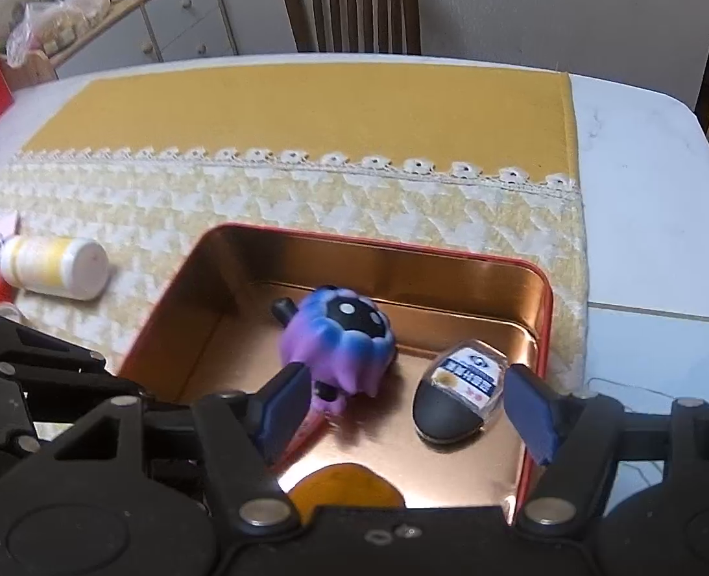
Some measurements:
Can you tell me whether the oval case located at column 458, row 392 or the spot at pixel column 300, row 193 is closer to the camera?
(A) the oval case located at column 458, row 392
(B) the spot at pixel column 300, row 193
(A) the oval case located at column 458, row 392
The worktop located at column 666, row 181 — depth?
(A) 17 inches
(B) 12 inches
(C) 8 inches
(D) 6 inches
(B) 12 inches
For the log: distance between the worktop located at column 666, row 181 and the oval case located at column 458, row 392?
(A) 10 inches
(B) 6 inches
(A) 10 inches
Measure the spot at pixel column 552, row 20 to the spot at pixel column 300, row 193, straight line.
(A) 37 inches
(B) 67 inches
(A) 37 inches
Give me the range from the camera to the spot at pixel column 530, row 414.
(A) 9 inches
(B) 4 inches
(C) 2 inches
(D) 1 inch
(B) 4 inches
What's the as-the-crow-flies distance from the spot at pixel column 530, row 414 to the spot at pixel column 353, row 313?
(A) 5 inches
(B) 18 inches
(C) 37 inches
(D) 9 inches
(A) 5 inches
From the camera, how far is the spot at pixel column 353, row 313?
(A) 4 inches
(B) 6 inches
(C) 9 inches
(C) 9 inches
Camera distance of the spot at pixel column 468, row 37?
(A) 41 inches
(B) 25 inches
(A) 41 inches
